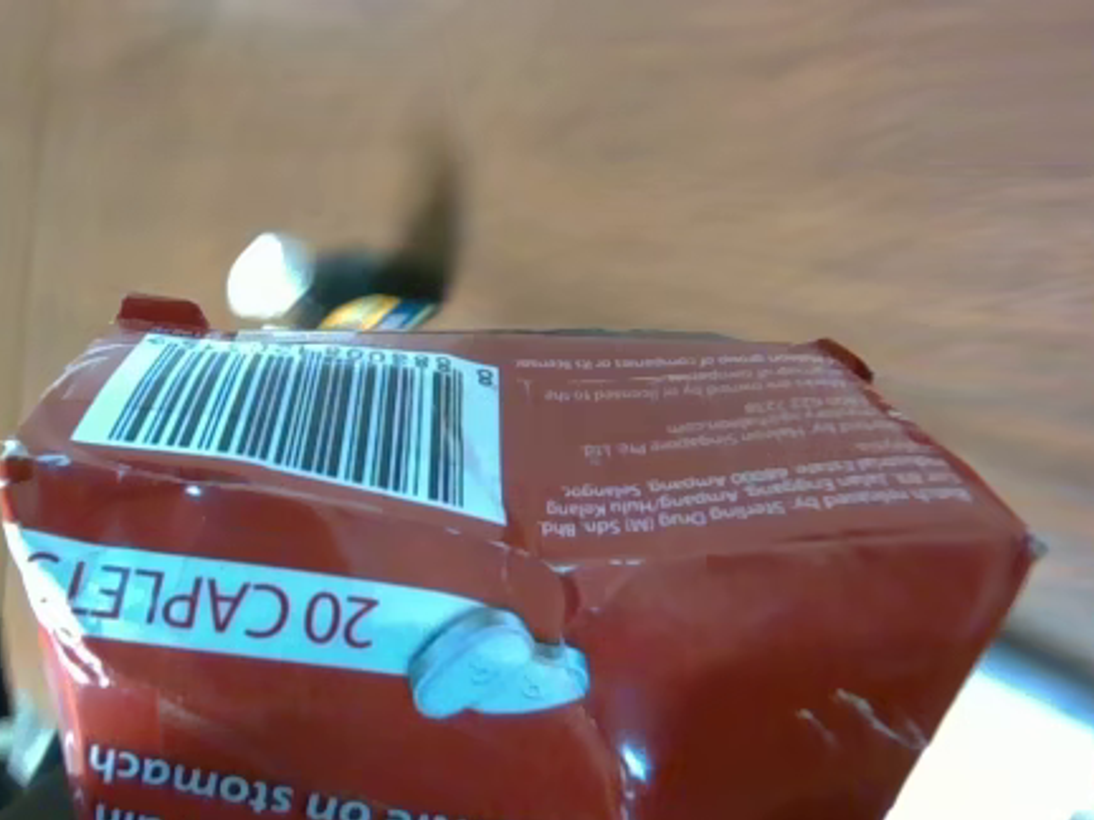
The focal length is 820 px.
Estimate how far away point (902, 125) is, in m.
0.296
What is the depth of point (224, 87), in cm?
60.8
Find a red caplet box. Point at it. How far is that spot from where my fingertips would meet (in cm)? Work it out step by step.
Where the fingertips would meet: pixel (434, 753), depth ≈ 9.5 cm
Red caplet box: pixel (520, 606), depth ≈ 5.3 cm
Forward = object depth − fingertip depth = 5.3 − 9.5 = -4.2 cm
Right of the fingertips ≈ 0.6 cm
Down from the fingertips ≈ -2.5 cm
Total distance = √(forward² + right² + down²) = √((-4.2)² + 0.6² + (-2.5)²) = 4.9 cm
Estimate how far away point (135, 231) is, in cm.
71.0
